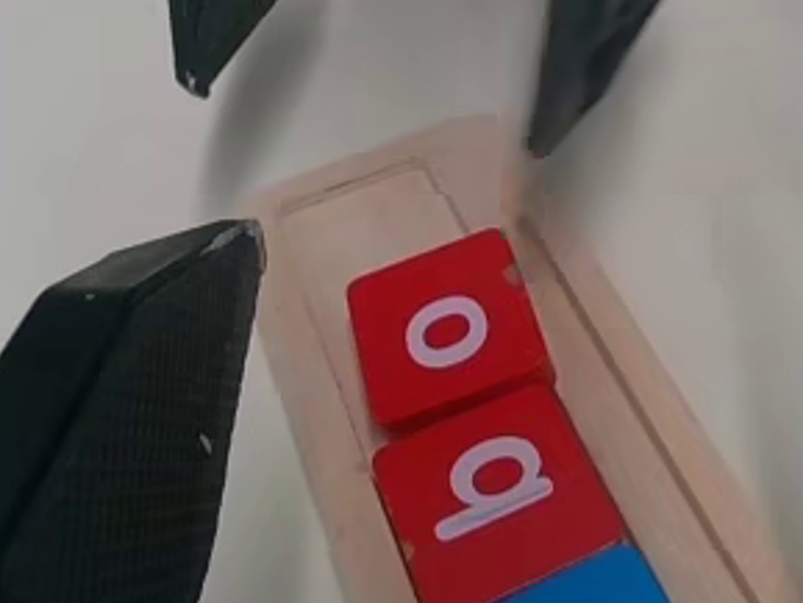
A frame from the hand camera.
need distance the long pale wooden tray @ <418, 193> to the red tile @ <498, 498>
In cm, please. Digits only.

7.6

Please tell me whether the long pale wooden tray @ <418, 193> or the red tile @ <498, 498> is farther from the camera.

long pale wooden tray

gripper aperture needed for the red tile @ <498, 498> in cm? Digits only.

3.2

